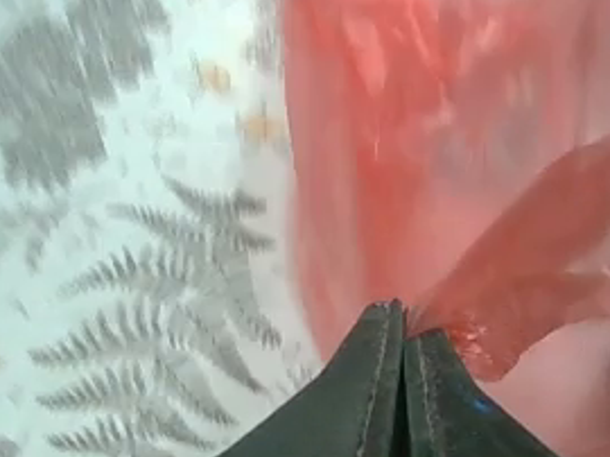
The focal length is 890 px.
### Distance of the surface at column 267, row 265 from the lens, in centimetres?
40.3

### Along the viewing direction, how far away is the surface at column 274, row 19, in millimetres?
448

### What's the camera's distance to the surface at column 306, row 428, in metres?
0.093

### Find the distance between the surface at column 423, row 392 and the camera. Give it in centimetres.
10.3

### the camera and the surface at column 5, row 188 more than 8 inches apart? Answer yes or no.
Yes.

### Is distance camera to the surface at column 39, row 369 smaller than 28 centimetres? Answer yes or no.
No.

